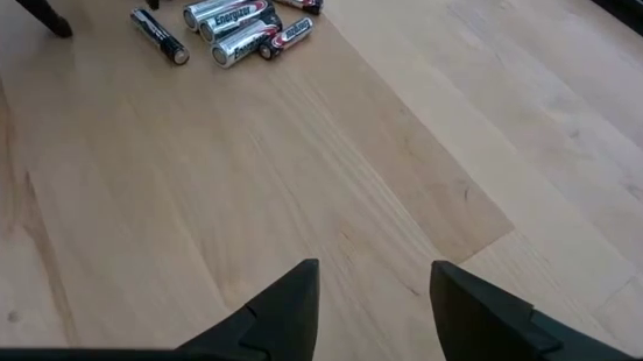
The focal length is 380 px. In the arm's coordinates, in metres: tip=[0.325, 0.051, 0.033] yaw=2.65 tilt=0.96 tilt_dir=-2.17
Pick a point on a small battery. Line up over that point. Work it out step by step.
Small battery: at (219, 25)
Going straight down, the gripper lands at: (350, 321)
Gap right in the image ≈ -0.078 m
Gap up in the image ≈ 0.162 m
Image right, in the arm's axes = (cos(yaw), sin(yaw)) = (cos(2.65), sin(2.65)) = (-0.882, 0.472)
Image up, in the arm's axes = (-sin(yaw), cos(yaw)) = (-0.472, -0.882)
Move = gap right × image right + gap up × image up = -0.078 × (-0.882, 0.472) + 0.162 × (-0.472, -0.882) = (-0.008, -0.180) m
Target = tip + move = (0.325, 0.051) + (-0.008, -0.180) = (0.317, -0.129) m
Length of the move = √((-0.008)² + (-0.180)²) = 0.180 m
Already lined up (within 0.02 m)? 0.180 ≥ 0.02, so no
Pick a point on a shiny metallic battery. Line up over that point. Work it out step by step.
Shiny metallic battery: at (297, 30)
Going straight down, the gripper lands at: (350, 321)
Gap right in the image ≈ -0.034 m
Gap up in the image ≈ 0.177 m
Image right, in the arm's axes = (cos(yaw), sin(yaw)) = (cos(2.65), sin(2.65)) = (-0.882, 0.472)
Image up, in the arm's axes = (-sin(yaw), cos(yaw)) = (-0.472, -0.882)
Move = gap right × image right + gap up × image up = -0.034 × (-0.882, 0.472) + 0.177 × (-0.472, -0.882) = (-0.054, -0.172) m
Target = tip + move = (0.325, 0.051) + (-0.054, -0.172) = (0.271, -0.121) m
Length of the move = √((-0.054)² + (-0.172)²) = 0.180 m
Already lined up (within 0.02 m)? 0.180 ≥ 0.02, so no
